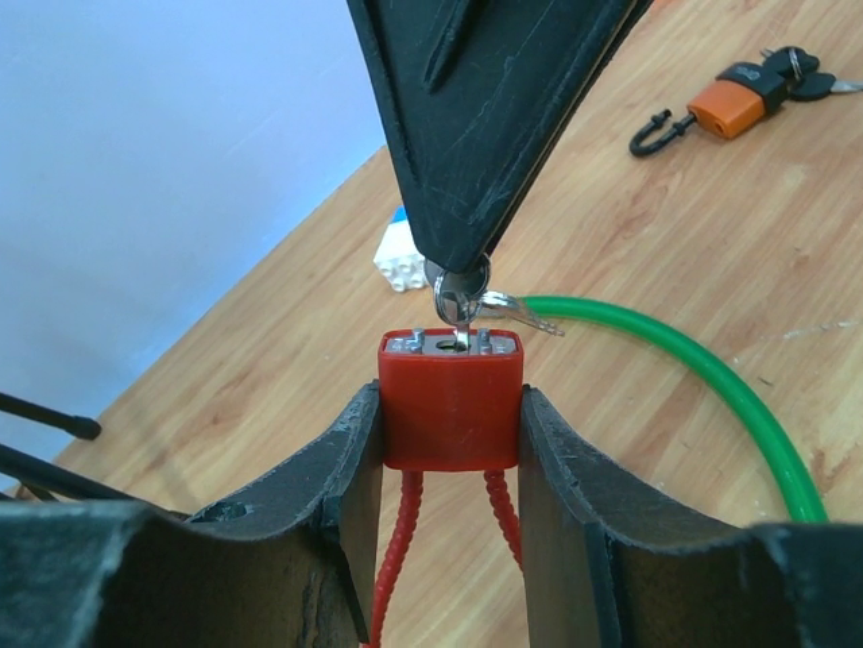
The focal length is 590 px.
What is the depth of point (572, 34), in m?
0.096
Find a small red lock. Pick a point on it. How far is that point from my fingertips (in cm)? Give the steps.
Where the fingertips would meet: pixel (456, 398), depth ≈ 14.9 cm
Small red lock: pixel (449, 390), depth ≈ 13.1 cm
Forward = object depth - fingertip depth = 13.1 - 14.9 = -1.8 cm
Right of the fingertips ≈ -0.1 cm
Down from the fingertips ≈ -0.4 cm
Straight-line distance = sqrt(forward^2 + right^2 + down^2) = sqrt((-1.8)^2 + (-0.1)^2 + (-0.4)^2) = 1.8 cm
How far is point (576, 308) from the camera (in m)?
0.319
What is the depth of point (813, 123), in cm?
33.7
